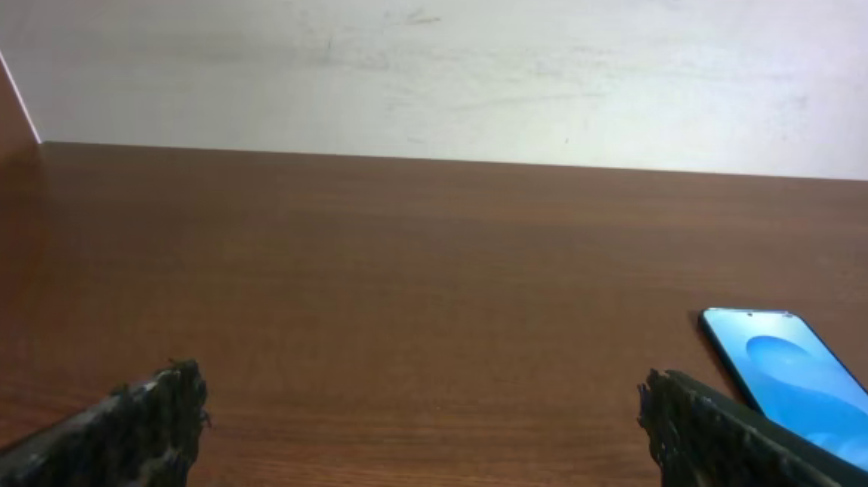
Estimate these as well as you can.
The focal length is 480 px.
### How far are the gripper fingertips from the phone? Tell me briefly.
About 32.5 cm straight-line.

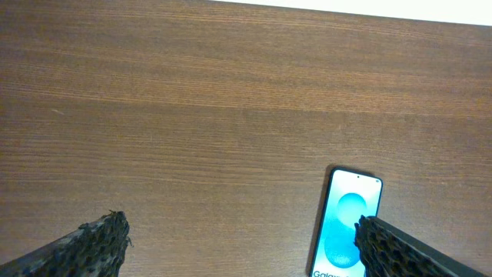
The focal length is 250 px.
### How far are the gripper fingertips from the phone? Tell me briefly.
About 29.6 cm straight-line.

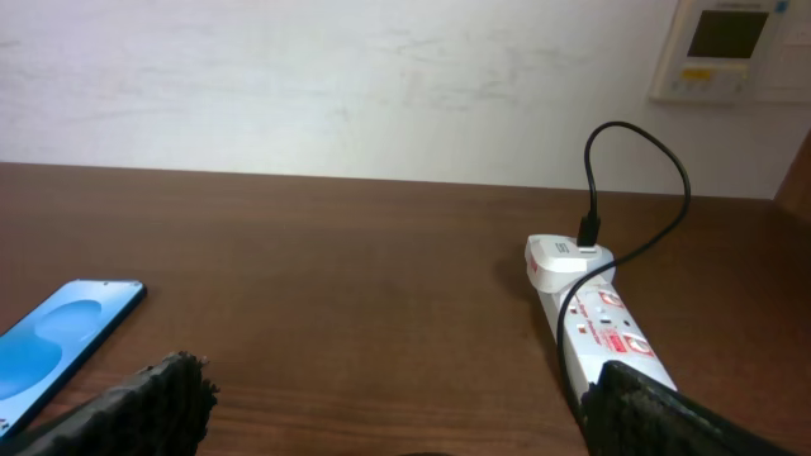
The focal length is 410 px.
### How far are the gripper fingertips from the phone? Tell me briefly.
About 34.9 cm straight-line.

